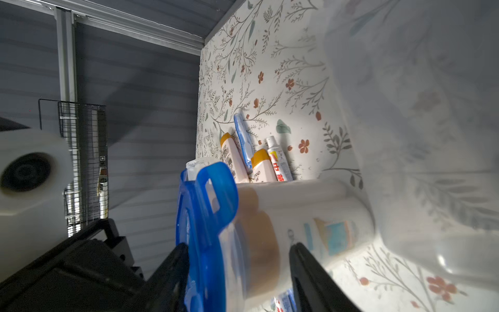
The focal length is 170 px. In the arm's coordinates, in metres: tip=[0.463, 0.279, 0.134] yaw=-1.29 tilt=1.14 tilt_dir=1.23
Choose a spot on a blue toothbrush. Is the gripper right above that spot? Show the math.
Blue toothbrush: pixel (243, 138)
Spot straight below the gripper: (242, 253)
Offset right in the image ~ -0.188 m
Offset up in the image ~ 0.097 m
Image right, in the arm's axes = (cos(yaw), sin(yaw)) = (cos(-1.29), sin(-1.29)) = (0.277, -0.961)
Image up, in the arm's axes = (-sin(yaw), cos(yaw)) = (0.961, 0.277)
Move = offset right * image right + offset up * image up = -0.188 * (0.277, -0.961) + 0.097 * (0.961, 0.277) = (0.041, 0.208) m
New position = tip + move = (0.463, 0.279) + (0.041, 0.208) = (0.504, 0.487) m
Distance to move = sqrt(0.041**2 + 0.208**2) = 0.212 m
Lined up (within 0.02 m)? 0.212 >= 0.02, so no
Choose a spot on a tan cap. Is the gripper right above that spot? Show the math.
Tan cap: pixel (261, 157)
Spot straight below the gripper: (242, 253)
Offset right in the image ~ -0.122 m (measured in the arm's xy plane; from this camera angle, the point appears right of the landing spot)
Offset up in the image ~ 0.060 m
Image right, in the arm's axes = (cos(yaw), sin(yaw)) = (cos(-1.29), sin(-1.29)) = (0.277, -0.961)
Image up, in the arm's axes = (-sin(yaw), cos(yaw)) = (0.961, 0.277)
Move = offset right * image right + offset up * image up = -0.122 * (0.277, -0.961) + 0.060 * (0.961, 0.277) = (0.024, 0.134) m
New position = tip + move = (0.463, 0.279) + (0.024, 0.134) = (0.487, 0.413) m
Distance to move = sqrt(0.024**2 + 0.134**2) = 0.136 m
Lined up (within 0.02 m)? 0.136 >= 0.02, so no
